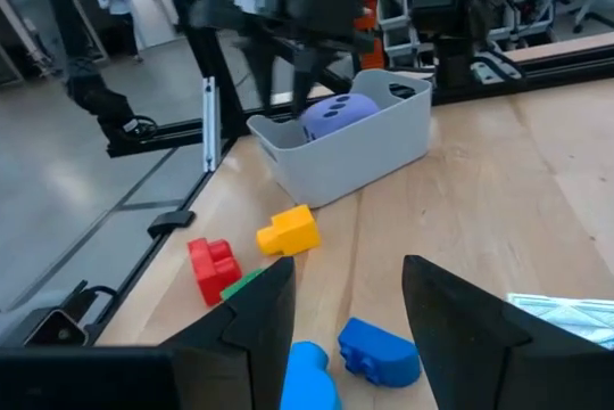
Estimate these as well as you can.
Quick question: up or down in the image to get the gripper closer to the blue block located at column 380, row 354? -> down
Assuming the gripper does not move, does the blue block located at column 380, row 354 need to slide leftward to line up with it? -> yes
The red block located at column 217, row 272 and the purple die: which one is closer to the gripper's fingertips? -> red block
